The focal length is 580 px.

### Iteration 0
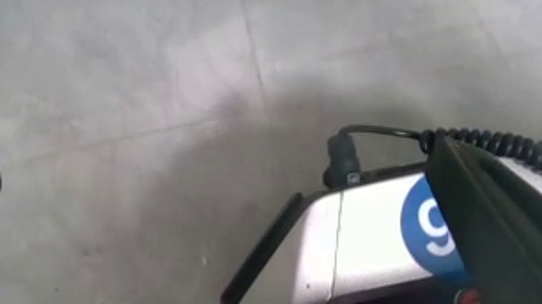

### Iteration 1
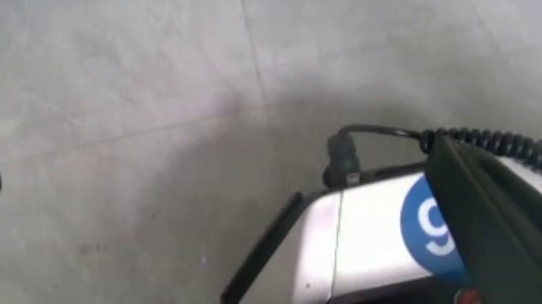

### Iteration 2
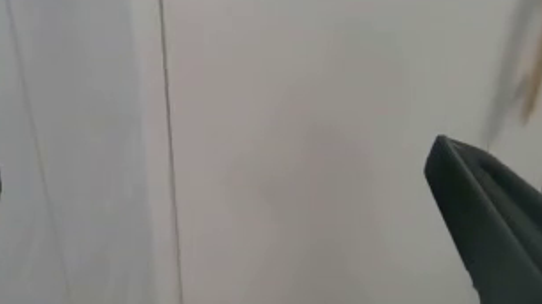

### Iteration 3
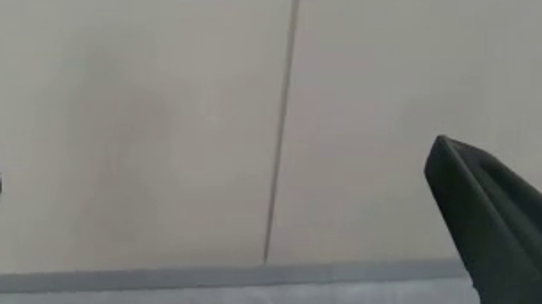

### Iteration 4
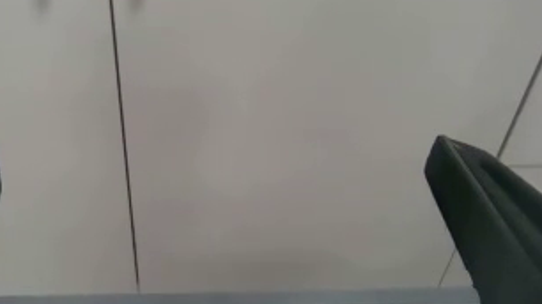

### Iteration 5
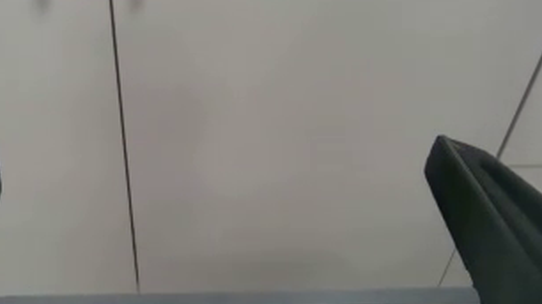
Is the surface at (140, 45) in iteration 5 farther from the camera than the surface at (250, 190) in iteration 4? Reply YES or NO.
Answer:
NO
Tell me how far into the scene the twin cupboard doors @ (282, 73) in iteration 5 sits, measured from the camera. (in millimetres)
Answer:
580mm
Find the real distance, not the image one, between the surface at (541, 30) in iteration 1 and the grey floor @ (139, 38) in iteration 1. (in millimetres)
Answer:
487mm
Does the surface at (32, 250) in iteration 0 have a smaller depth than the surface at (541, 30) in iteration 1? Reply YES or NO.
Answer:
YES
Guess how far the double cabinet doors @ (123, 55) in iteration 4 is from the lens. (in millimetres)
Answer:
536mm
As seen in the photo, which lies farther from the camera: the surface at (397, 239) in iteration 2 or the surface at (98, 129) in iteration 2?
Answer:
the surface at (397, 239) in iteration 2
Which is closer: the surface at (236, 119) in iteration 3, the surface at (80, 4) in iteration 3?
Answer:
the surface at (80, 4) in iteration 3
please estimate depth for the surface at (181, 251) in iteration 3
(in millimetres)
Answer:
772mm
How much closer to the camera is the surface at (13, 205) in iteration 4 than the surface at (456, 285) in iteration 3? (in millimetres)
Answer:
277mm
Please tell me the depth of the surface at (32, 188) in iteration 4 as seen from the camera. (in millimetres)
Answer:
610mm
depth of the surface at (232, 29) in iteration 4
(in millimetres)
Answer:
541mm
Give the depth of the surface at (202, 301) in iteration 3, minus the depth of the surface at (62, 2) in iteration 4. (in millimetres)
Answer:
335mm
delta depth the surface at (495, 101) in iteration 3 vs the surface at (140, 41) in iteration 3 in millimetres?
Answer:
137mm
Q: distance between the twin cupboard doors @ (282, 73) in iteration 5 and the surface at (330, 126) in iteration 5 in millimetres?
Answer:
85mm
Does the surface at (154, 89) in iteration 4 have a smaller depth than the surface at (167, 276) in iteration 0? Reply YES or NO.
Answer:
YES
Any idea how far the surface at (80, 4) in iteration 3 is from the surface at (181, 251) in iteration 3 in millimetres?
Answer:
365mm
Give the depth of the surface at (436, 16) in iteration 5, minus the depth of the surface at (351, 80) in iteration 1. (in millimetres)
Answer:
-167mm
